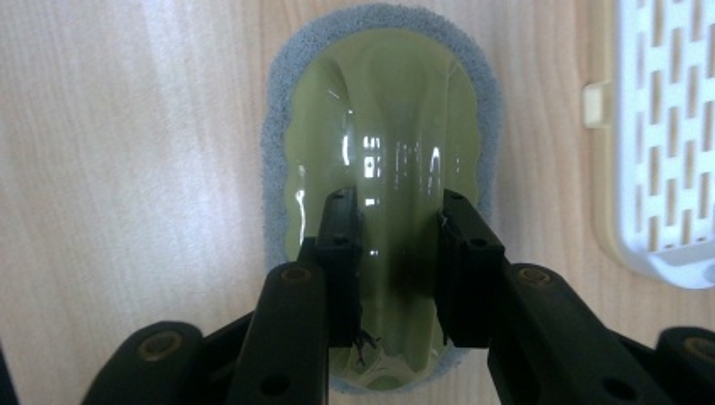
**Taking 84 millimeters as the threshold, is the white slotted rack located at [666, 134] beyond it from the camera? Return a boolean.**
True

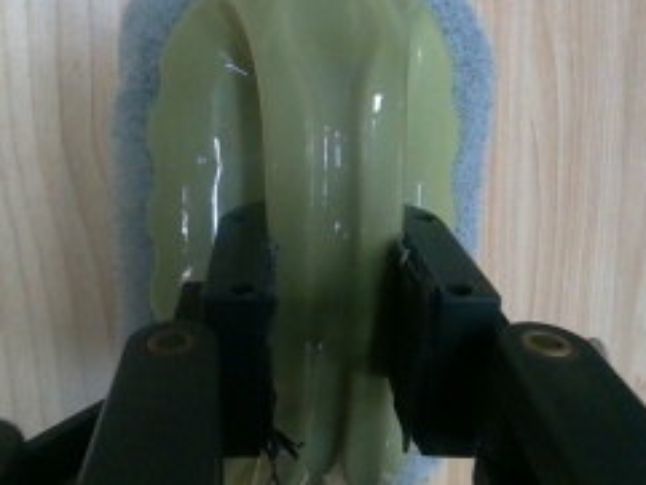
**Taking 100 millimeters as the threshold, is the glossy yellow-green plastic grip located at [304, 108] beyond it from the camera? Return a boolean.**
False

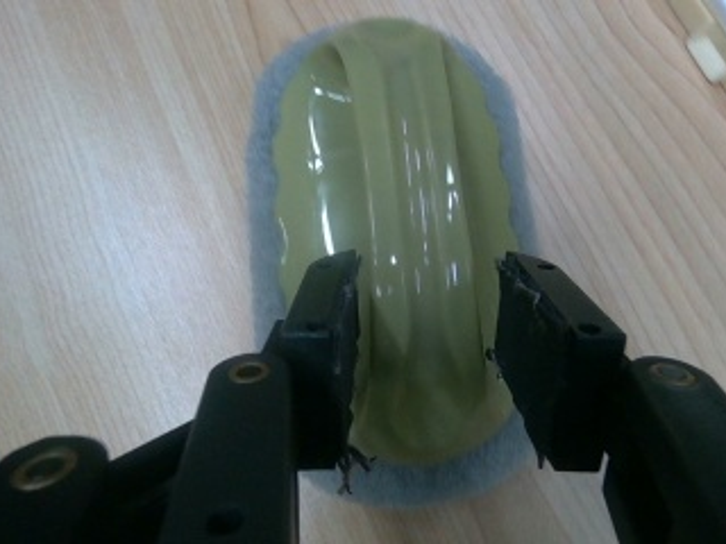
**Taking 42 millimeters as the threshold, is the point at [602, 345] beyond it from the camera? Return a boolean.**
True

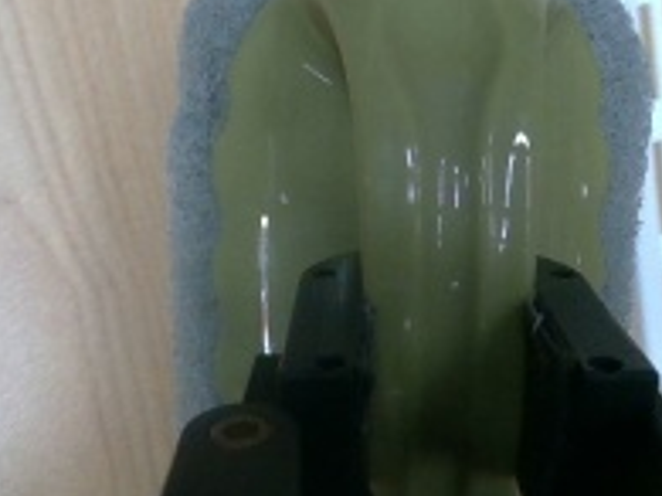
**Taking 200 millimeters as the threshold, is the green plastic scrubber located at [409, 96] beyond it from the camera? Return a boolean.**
False

